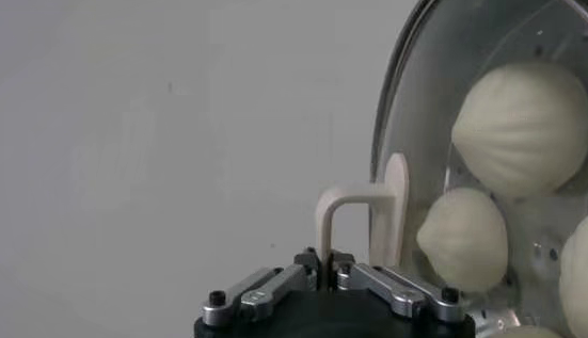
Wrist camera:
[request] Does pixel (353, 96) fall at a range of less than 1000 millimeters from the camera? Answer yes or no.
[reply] yes
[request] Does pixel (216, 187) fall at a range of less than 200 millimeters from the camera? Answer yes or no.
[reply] no
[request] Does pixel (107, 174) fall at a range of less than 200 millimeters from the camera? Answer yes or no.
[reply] no
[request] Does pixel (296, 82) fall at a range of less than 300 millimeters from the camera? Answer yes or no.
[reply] no
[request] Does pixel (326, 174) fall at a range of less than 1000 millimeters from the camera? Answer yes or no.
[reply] yes
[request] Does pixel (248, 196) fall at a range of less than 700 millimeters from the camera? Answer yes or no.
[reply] yes
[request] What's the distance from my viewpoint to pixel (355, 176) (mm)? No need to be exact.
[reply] 503 millimeters
